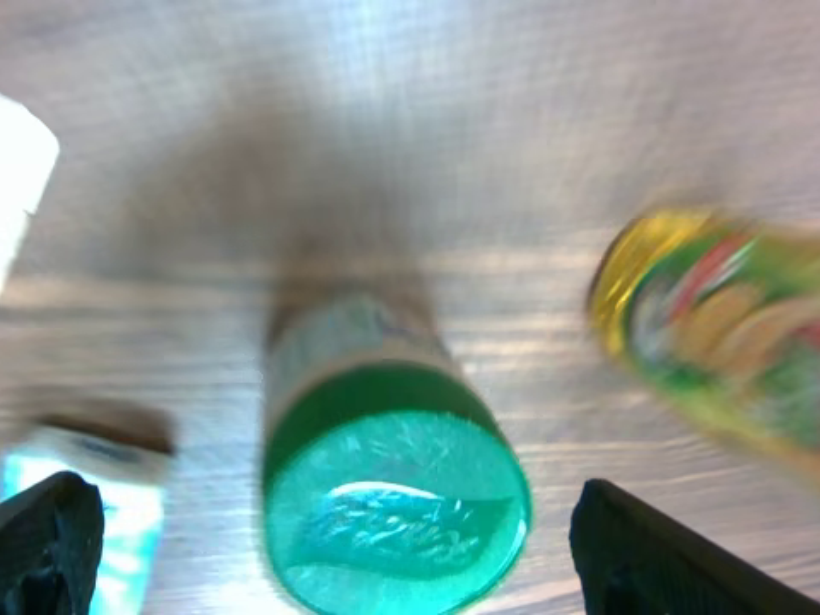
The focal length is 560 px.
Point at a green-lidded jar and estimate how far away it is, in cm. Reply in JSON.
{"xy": [398, 489], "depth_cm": 12.7}
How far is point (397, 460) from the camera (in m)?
0.125
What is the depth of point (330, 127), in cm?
18.1
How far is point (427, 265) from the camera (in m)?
0.200
